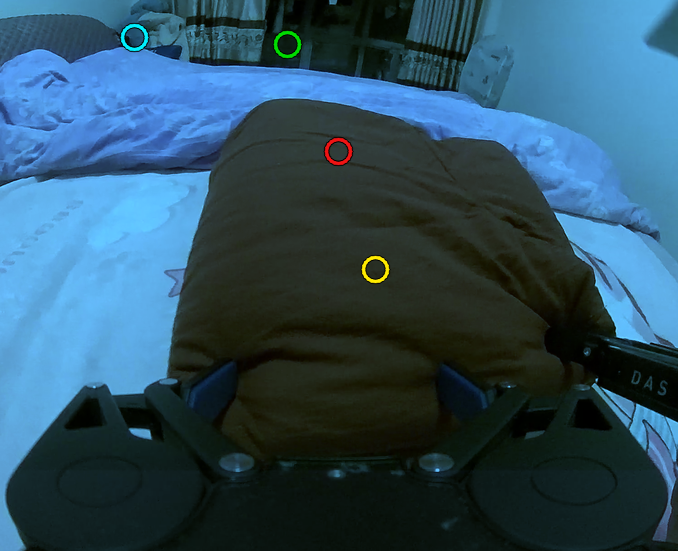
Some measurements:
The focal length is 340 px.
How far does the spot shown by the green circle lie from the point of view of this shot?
284.7cm
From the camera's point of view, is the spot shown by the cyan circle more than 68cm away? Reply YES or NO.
YES
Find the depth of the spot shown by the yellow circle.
15.0cm
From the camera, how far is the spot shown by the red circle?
22.1cm
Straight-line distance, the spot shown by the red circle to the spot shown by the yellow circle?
11.0cm
